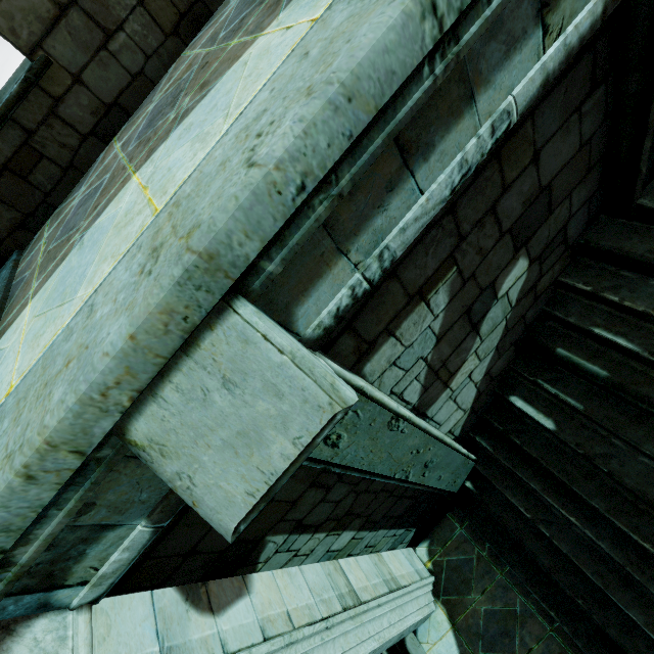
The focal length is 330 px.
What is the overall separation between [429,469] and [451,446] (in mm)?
356

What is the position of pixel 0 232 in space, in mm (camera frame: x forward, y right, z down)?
(3604, -3598, -1042)

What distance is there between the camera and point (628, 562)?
320 cm

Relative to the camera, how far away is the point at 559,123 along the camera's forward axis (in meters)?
2.15

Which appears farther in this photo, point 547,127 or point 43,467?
point 547,127

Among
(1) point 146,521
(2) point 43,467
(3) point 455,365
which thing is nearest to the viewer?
(2) point 43,467

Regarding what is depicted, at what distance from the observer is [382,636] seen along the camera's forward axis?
3.32 m

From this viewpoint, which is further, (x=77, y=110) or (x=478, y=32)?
(x=77, y=110)

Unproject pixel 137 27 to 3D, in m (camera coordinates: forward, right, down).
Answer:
(3.38, -1.96, -3.10)

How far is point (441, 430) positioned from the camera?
151 inches

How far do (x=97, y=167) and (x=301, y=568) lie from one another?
4.46 metres

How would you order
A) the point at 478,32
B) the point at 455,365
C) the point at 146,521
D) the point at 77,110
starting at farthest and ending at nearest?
the point at 77,110 → the point at 455,365 → the point at 146,521 → the point at 478,32

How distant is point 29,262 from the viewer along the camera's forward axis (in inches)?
125

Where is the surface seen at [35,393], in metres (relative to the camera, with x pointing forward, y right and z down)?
(1.15, -1.03, 0.24)

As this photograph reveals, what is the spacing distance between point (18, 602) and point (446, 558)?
197 inches

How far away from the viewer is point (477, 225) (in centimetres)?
222

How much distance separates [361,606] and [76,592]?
2.51 m

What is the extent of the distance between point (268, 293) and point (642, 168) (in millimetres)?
3175

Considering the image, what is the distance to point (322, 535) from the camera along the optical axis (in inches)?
137

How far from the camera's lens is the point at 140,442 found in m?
1.13

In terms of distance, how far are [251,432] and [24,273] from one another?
3.32 meters

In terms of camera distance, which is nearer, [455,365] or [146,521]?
[146,521]

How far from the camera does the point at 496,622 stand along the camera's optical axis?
4.16 meters
